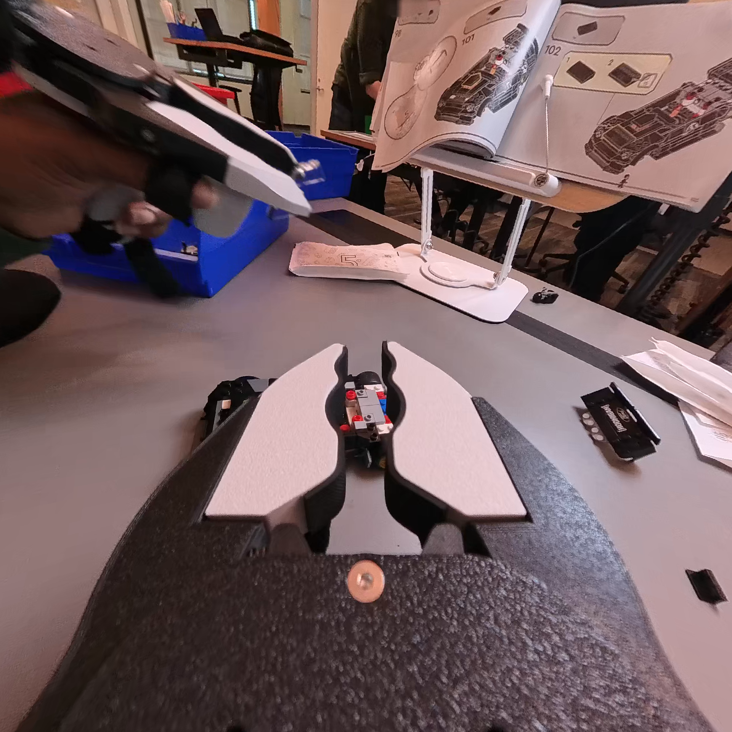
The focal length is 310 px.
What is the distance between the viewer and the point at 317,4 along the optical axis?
428.3 centimetres

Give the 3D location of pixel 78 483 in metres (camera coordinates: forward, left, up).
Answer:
(0.185, 0.173, -0.071)

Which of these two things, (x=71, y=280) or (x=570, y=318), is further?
(x=570, y=318)

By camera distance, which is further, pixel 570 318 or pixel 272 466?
pixel 570 318

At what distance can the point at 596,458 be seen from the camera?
0.822ft

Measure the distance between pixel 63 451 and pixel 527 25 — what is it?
499 millimetres

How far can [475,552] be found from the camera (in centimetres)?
6.2

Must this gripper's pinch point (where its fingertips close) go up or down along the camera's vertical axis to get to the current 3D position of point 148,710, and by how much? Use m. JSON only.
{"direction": "down", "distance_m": 0.051}

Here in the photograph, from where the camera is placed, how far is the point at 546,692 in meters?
0.039

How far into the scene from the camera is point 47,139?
150 millimetres

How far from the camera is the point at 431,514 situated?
67 mm

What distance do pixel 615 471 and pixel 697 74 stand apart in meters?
0.312

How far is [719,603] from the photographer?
0.594 feet

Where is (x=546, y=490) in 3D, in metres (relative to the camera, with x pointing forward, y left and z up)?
(0.068, -0.040, -0.027)

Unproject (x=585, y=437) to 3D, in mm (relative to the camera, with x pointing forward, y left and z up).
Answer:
(267, -191, -62)

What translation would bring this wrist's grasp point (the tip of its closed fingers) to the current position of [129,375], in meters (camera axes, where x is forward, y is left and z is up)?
(0.108, 0.194, -0.016)

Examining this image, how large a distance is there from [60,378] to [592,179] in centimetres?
48.4

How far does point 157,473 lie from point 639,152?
0.446 m

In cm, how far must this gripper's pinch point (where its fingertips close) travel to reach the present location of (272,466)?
8.1

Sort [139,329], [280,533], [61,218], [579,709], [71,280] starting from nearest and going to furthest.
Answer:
[579,709] < [280,533] < [61,218] < [139,329] < [71,280]

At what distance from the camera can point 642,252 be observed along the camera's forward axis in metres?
3.324

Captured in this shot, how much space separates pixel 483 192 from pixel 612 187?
1866mm

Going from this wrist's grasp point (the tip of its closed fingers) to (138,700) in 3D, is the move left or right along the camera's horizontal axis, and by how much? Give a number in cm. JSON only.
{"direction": "left", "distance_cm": 2.8}

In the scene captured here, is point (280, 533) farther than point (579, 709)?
Yes

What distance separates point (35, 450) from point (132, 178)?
0.179 metres

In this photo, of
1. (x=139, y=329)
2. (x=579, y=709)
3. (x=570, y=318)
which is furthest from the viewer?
(x=570, y=318)

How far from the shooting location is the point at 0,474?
18.3 cm
